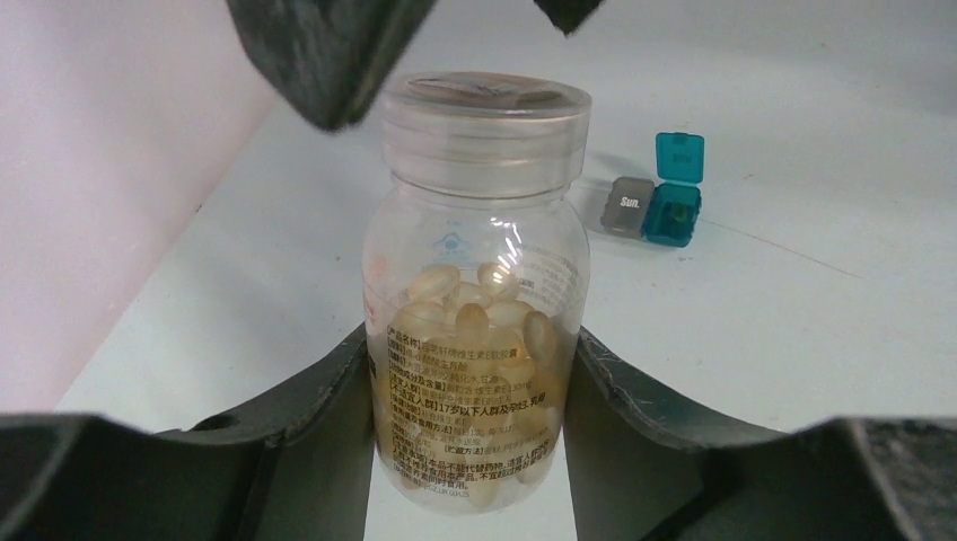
### The tiny teal case: how wide? Report lengths in cm.
3

### Tell me how long the tiny teal case is, end to end. Report lengths in cm.
7

### Distance of the pill bottle from the lens? Report lengths in cm.
9

### Of the tiny teal case and the round bottle cap, which lies nearer to the camera?
round bottle cap

